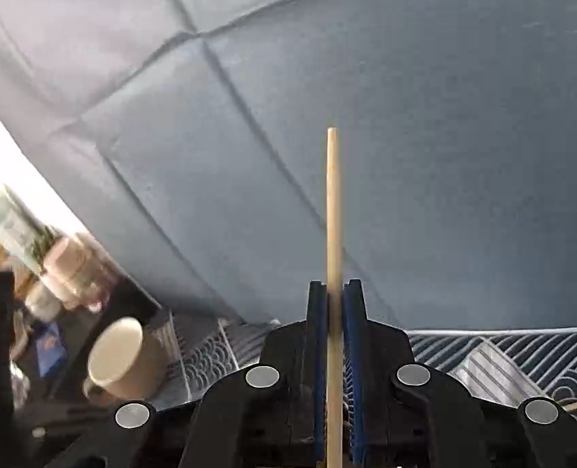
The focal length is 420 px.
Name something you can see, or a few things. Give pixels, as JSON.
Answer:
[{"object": "chopstick", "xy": [332, 255]}]

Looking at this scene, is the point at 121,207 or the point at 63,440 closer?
the point at 63,440

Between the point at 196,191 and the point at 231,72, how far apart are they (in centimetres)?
13.0

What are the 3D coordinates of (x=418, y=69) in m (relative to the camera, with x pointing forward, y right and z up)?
(0.180, 0.061, 0.077)

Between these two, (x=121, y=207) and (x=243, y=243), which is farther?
(x=121, y=207)

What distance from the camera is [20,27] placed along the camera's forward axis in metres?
0.275

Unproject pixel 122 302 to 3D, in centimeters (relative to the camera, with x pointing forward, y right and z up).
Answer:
(58.2, -24.7, -10.5)

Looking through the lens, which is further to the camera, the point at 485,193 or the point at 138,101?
the point at 138,101

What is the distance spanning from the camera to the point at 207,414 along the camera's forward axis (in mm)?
71

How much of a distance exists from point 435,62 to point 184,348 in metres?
0.470

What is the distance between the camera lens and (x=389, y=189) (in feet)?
0.813

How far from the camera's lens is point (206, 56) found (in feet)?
0.738

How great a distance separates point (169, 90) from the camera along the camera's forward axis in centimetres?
25.8

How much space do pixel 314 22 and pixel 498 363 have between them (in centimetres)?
30.2

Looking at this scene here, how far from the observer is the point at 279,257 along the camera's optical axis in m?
0.360

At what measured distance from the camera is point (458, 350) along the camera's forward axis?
0.344 meters

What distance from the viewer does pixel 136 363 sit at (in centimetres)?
45.8

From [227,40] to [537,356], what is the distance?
333 millimetres
